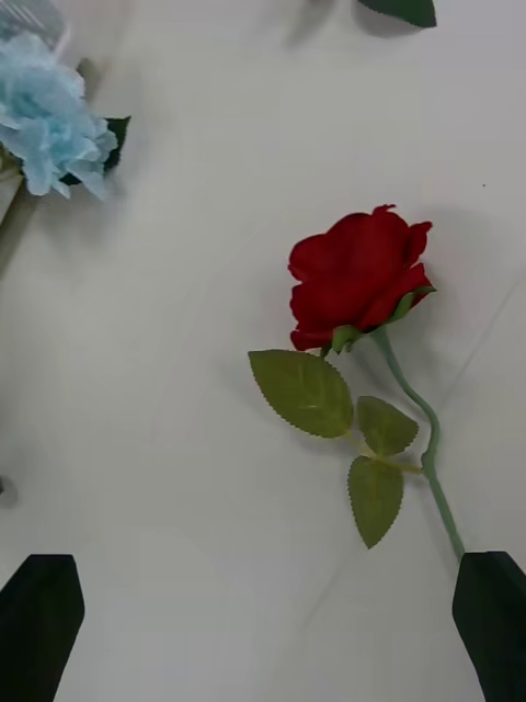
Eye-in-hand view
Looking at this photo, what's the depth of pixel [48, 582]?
roughly 8.6 cm
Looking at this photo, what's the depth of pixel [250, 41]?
roughly 34.9 cm
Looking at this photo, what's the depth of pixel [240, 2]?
roughly 36.0 cm
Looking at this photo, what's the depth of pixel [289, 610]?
roughly 27.0 cm
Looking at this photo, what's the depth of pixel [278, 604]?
roughly 27.3 cm
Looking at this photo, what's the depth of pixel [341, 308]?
roughly 21.7 cm
